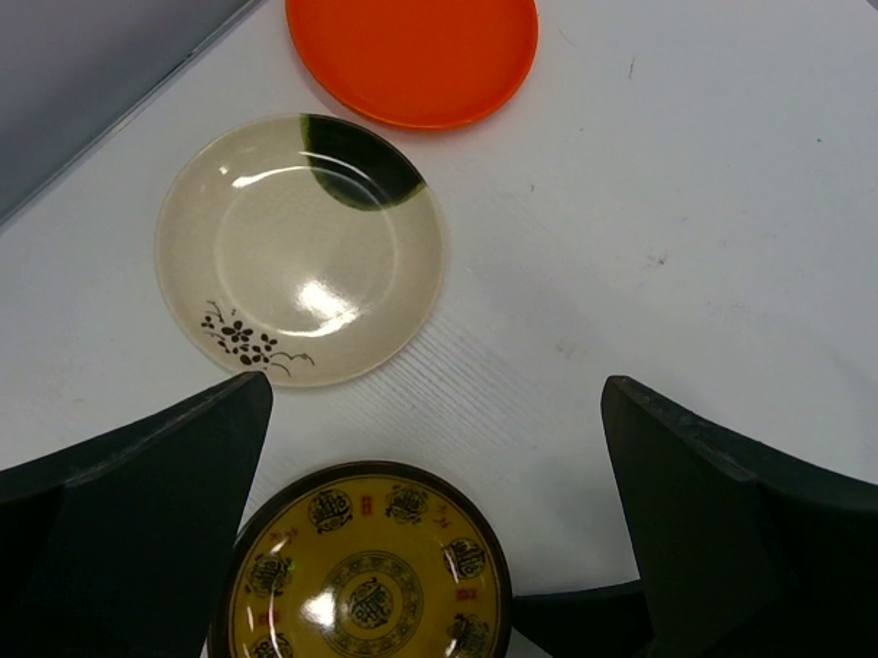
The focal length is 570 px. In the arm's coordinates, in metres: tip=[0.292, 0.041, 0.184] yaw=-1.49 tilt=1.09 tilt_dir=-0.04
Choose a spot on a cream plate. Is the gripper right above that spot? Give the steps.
Cream plate: pixel (301, 249)
Spot straight below the gripper: (380, 406)
Offset right in the picture ≈ -0.046 m
Offset up in the picture ≈ 0.085 m
Picture right, in the arm's axes = (cos(yaw), sin(yaw)) = (cos(-1.49), sin(-1.49)) = (0.081, -0.997)
Picture up, in the arm's axes = (-sin(yaw), cos(yaw)) = (0.997, 0.081)
Move = offset right * picture right + offset up * picture up = -0.046 * (0.081, -0.997) + 0.085 * (0.997, 0.081) = (0.081, 0.053) m
New position = tip + move = (0.292, 0.041) + (0.081, 0.053) = (0.373, 0.094) m
Length of the move = sqrt(0.081^2 + 0.053^2) = 0.097 m
Lined up (within 0.02 m)? 0.097 >= 0.02, so no
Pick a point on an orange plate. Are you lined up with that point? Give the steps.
Orange plate: pixel (412, 36)
Spot straight below the gripper: (380, 406)
Offset right in the picture ≈ 0.011 m
Offset up in the picture ≈ 0.223 m
Picture right, in the arm's axes = (cos(yaw), sin(yaw)) = (cos(-1.49), sin(-1.49)) = (0.081, -0.997)
Picture up, in the arm's axes = (-sin(yaw), cos(yaw)) = (0.997, 0.081)
Move = offset right * picture right + offset up * picture up = 0.011 * (0.081, -0.997) + 0.223 * (0.997, 0.081) = (0.223, 0.007) m
New position = tip + move = (0.292, 0.041) + (0.223, 0.007) = (0.515, 0.048) m
Length of the move = sqrt(0.223^2 + 0.007^2) = 0.223 m
Lined up (within 0.02 m)? 0.223 >= 0.02, so no
